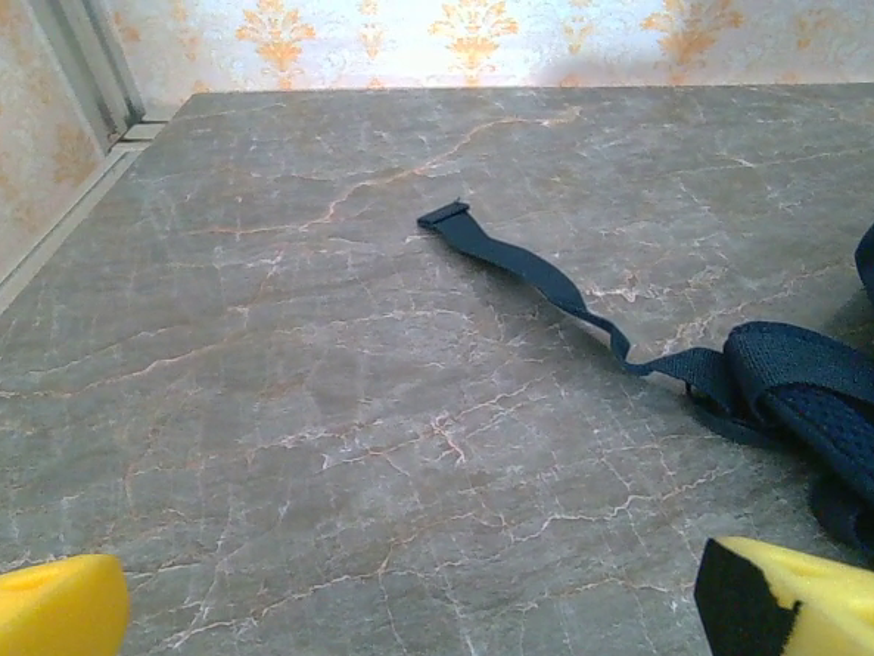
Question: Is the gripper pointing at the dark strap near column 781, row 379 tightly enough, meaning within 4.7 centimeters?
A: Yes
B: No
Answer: B: No

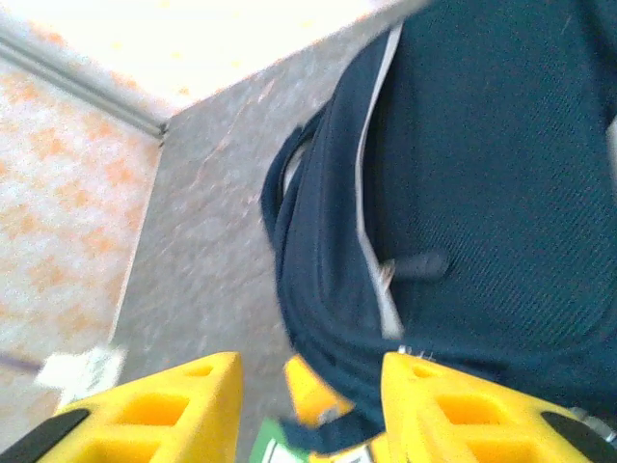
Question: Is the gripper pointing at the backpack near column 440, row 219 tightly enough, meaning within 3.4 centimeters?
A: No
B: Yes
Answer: A: No

